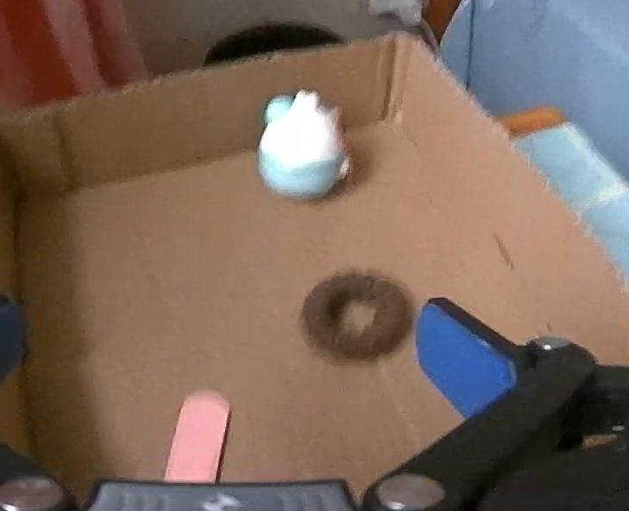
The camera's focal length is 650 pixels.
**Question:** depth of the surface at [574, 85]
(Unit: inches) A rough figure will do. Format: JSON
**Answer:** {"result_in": 32}

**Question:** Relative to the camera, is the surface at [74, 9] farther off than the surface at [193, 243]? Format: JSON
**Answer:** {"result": true}

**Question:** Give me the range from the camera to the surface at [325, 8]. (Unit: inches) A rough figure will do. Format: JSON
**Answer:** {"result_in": 44}

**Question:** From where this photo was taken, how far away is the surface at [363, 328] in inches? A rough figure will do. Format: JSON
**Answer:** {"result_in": 12}

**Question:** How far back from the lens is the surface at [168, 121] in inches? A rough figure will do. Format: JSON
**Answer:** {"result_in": 14}

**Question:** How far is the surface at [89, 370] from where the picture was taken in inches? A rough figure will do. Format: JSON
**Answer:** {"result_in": 11}

